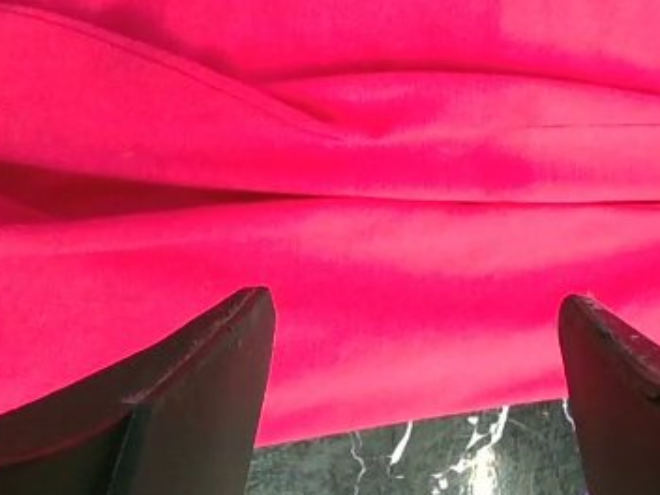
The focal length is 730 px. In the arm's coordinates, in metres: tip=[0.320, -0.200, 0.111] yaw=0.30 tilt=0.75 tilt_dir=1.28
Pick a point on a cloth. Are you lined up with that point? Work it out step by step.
Cloth: pixel (186, 30)
Going straight down, the gripper lands at: (284, 206)
Gap right in the picture ≈ -0.026 m
Gap up in the picture ≈ 0.054 m
Picture right, in the arm's axes = (cos(yaw), sin(yaw)) = (cos(0.30), sin(0.30)) = (0.955, 0.296)
Picture up, in the arm's axes = (-sin(yaw), cos(yaw)) = (-0.296, 0.955)
Move = gap right × picture right + gap up × picture up = -0.026 × (0.955, 0.296) + 0.054 × (-0.296, 0.955) = (-0.041, 0.044) m
Target = tip + move = (0.320, -0.200) + (-0.041, 0.044) = (0.279, -0.156) m
Distance to move = √((-0.041)² + 0.044²) = 0.060 m
Lined up (within 0.02 m)? 0.060 ≥ 0.02, so no
